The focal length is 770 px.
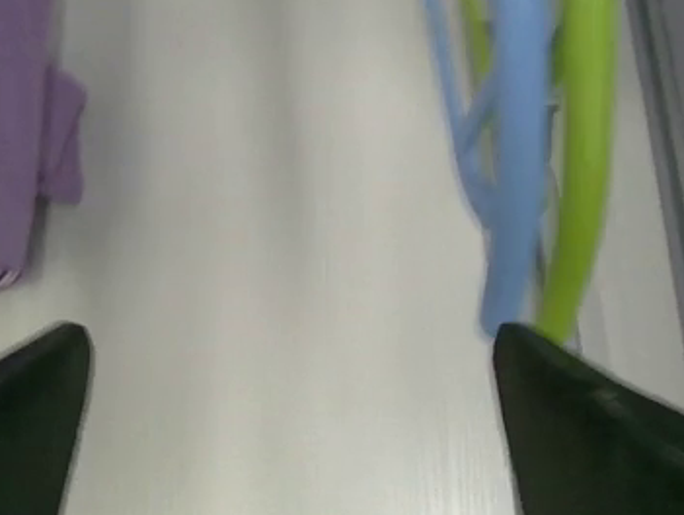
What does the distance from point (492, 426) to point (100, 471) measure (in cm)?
25.3

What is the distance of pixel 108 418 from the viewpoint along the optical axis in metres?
0.496

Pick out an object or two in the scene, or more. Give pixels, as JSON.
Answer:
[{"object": "yellow-green hanger", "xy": [581, 53]}, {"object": "blue hanger", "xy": [515, 53]}]

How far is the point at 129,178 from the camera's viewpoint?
54.4 centimetres

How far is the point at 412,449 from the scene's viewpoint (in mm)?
493

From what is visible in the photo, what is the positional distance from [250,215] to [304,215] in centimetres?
3.8

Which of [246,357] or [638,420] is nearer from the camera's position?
[638,420]

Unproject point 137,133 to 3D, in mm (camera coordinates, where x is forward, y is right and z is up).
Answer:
(554, -151, 91)

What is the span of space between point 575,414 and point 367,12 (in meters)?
0.520

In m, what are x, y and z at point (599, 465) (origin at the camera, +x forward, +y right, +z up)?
(0.101, 0.033, -0.027)

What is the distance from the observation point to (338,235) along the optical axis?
1.750ft

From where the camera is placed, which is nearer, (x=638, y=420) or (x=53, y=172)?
(x=638, y=420)

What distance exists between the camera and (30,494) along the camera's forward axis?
115mm

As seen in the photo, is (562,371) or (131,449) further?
(131,449)

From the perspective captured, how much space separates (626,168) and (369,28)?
0.708 ft

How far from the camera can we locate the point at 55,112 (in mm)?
517

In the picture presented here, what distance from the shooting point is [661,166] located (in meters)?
0.556

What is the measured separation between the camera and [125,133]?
0.553 metres
